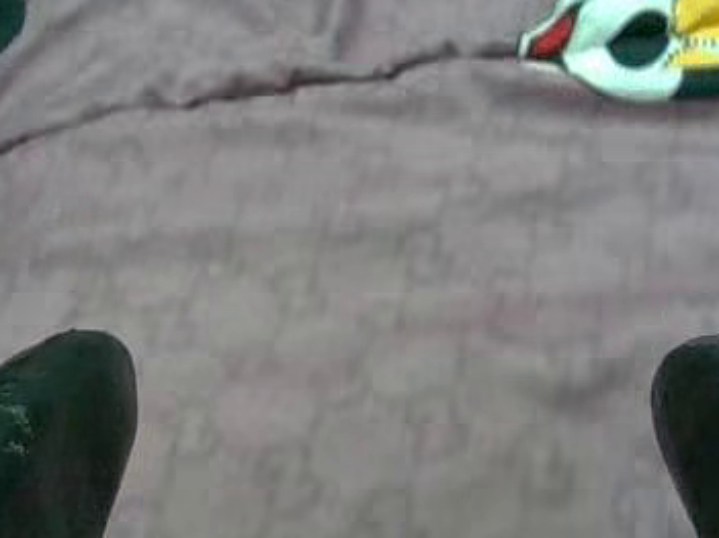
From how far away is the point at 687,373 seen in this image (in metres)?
0.09

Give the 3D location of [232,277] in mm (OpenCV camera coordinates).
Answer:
(-32, 2, 208)

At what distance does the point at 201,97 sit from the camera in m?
0.26

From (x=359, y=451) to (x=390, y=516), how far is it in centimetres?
1.6

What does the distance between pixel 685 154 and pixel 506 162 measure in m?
0.05

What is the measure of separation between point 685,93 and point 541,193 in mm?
61

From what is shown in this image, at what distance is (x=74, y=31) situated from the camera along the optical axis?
0.978 ft

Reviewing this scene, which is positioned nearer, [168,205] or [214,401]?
[214,401]

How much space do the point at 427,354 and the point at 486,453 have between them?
1.13 inches

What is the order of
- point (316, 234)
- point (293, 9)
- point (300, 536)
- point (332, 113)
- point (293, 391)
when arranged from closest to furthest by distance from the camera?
point (300, 536) < point (293, 391) < point (316, 234) < point (332, 113) < point (293, 9)

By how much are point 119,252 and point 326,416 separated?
7.8cm

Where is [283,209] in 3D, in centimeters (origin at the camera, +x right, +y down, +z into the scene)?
(-2.0, -1.6, 22.2)

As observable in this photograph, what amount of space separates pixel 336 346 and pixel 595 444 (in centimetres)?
6.1

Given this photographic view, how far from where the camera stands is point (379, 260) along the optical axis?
0.21 metres

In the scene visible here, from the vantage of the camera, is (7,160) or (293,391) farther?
(7,160)

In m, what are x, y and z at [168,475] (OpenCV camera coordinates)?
(-0.040, 0.044, 0.173)

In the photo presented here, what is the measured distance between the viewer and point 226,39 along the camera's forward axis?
0.29 meters

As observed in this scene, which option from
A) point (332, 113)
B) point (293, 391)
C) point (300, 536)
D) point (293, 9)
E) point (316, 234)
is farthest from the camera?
point (293, 9)

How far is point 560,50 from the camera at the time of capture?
272 millimetres

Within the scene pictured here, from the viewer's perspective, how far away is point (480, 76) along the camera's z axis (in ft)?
0.85

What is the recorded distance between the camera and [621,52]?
0.894 ft

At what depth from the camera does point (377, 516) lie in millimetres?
159

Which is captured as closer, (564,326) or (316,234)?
(564,326)
